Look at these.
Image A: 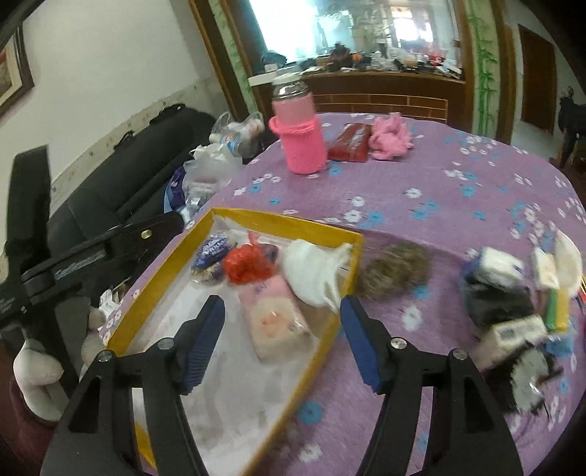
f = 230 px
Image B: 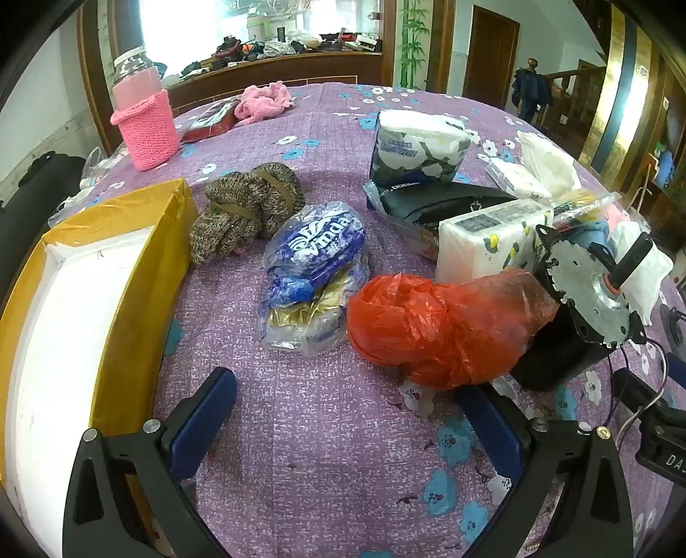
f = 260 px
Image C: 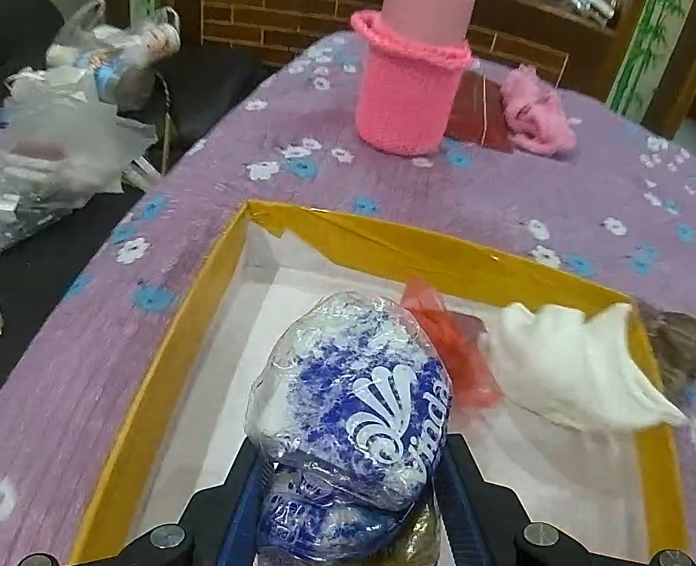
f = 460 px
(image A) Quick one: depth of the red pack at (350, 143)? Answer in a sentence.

Relative to the camera, the red pack at (350, 143) sits at a depth of 41.3 centimeters.

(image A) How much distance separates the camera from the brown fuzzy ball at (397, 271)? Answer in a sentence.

The picture puts the brown fuzzy ball at (397, 271) at a depth of 19.7 centimeters.

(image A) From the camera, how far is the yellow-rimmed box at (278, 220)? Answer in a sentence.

The yellow-rimmed box at (278, 220) is at a depth of 28.7 centimeters.

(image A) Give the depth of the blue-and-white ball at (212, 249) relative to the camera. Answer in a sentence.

The range from the camera to the blue-and-white ball at (212, 249) is 29.0 centimeters.

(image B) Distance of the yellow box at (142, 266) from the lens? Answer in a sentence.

From where the picture was taken, the yellow box at (142, 266) is about 10.5 centimeters away.

